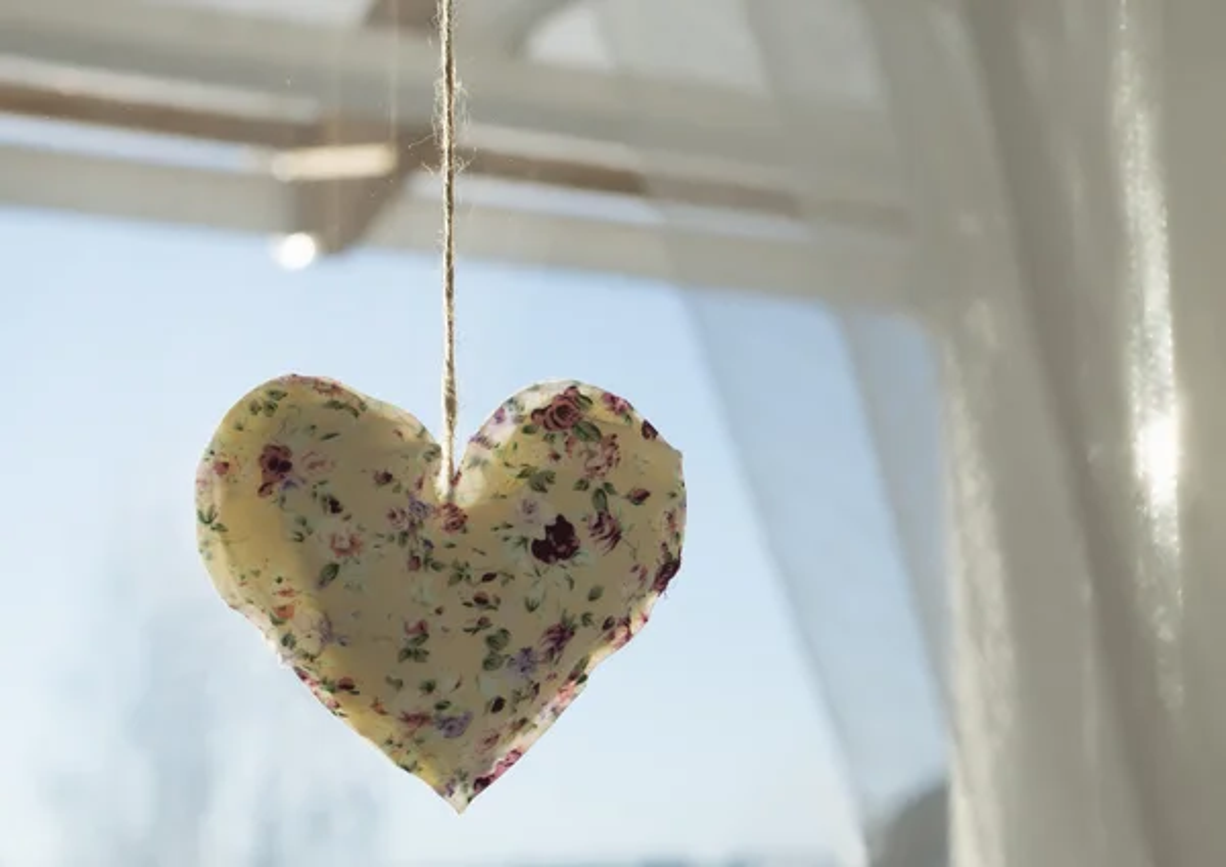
depth from camera for the fabric heart
Measure in centimeters. Answer in JSON.
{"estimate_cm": 52.3}

what depth is the surface at (1165,295) at
Measure in centimeters. Answer in JSON.
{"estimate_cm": 66.5}

How far off is the surface at (1049,223) from whoever took this picture in centimeters? Answer in JSON.
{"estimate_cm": 65.7}

